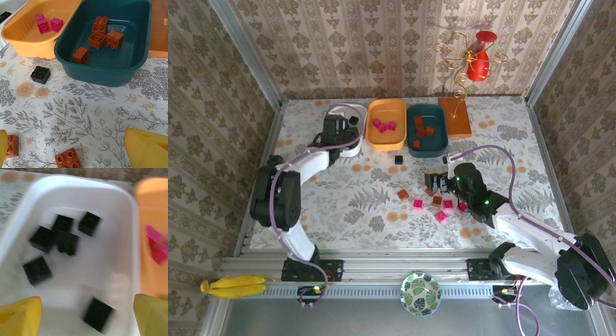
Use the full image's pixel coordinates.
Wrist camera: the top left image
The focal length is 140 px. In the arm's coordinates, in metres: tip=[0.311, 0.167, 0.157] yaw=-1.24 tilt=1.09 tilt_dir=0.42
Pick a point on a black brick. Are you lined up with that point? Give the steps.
Black brick: pixel (40, 74)
Spot straight below the gripper: (80, 161)
Offset right in the image ≈ -0.071 m
Offset up in the image ≈ 0.165 m
Image right, in the arm's axes = (cos(yaw), sin(yaw)) = (cos(-1.24), sin(-1.24)) = (0.325, -0.946)
Image up, in the arm's axes = (-sin(yaw), cos(yaw)) = (0.946, 0.325)
Move = offset right * image right + offset up * image up = -0.071 * (0.325, -0.946) + 0.165 * (0.946, 0.325) = (0.133, 0.121) m
Goal = tip + move = (0.311, 0.167) + (0.133, 0.121) = (0.444, 0.288) m
Distance to move = sqrt(0.133^2 + 0.121^2) = 0.180 m
Lined up (within 0.02 m)? 0.180 >= 0.02, so no
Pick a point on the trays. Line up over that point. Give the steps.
Trays: pixel (102, 75)
Spot straight below the gripper: (80, 161)
Offset right in the image ≈ 0.049 m
Offset up in the image ≈ 0.122 m
Image right, in the arm's axes = (cos(yaw), sin(yaw)) = (cos(-1.24), sin(-1.24)) = (0.325, -0.946)
Image up, in the arm's axes = (-sin(yaw), cos(yaw)) = (0.946, 0.325)
Move = offset right * image right + offset up * image up = 0.049 * (0.325, -0.946) + 0.122 * (0.946, 0.325) = (0.131, -0.007) m
Goal = tip + move = (0.311, 0.167) + (0.131, -0.007) = (0.442, 0.160) m
Distance to move = sqrt(0.131^2 + (-0.007)^2) = 0.131 m
Lined up already (within 0.02 m)? 0.131 >= 0.02, so no
